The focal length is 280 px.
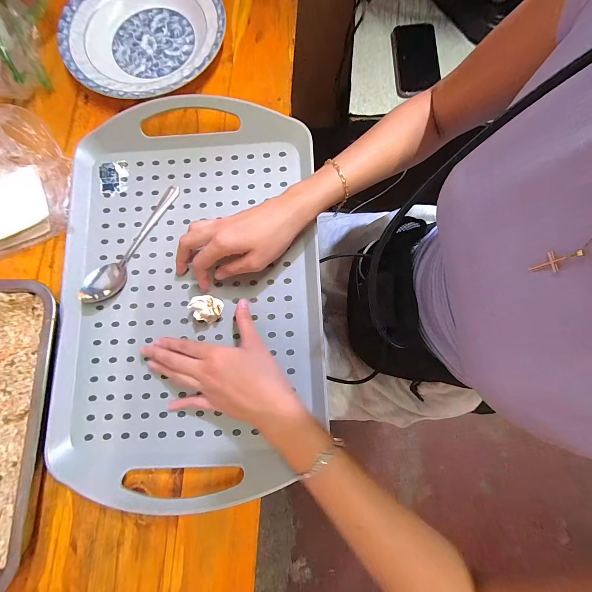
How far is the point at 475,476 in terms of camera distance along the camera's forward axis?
1.01 meters

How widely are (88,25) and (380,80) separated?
1.573ft

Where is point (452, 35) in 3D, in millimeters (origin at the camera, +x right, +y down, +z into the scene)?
(301, -500, 546)

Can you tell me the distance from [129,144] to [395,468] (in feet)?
4.01

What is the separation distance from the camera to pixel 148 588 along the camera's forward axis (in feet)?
0.97

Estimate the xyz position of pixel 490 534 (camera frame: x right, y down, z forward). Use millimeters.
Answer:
(613, 754, 899)

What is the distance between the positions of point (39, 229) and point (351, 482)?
1.522 feet

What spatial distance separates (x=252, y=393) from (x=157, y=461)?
0.469ft

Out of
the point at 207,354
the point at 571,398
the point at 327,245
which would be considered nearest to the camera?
the point at 571,398

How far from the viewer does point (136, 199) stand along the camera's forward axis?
36.9 centimetres

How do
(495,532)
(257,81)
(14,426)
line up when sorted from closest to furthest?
(14,426), (257,81), (495,532)

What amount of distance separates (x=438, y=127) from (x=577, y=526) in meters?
1.27

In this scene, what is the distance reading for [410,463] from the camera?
1.06 m

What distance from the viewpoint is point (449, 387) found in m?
0.41

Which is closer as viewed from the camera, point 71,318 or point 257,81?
point 71,318

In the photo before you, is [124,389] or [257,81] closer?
[124,389]

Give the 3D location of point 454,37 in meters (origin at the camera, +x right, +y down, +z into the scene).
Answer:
(0.303, -0.495, 0.545)

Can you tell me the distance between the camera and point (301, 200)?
29.0 cm

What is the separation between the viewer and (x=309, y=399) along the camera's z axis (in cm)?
31.2

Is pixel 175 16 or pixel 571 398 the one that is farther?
pixel 175 16

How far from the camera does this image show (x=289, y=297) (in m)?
0.34

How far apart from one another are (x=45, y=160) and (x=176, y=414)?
0.37 meters

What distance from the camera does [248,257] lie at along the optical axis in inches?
11.46
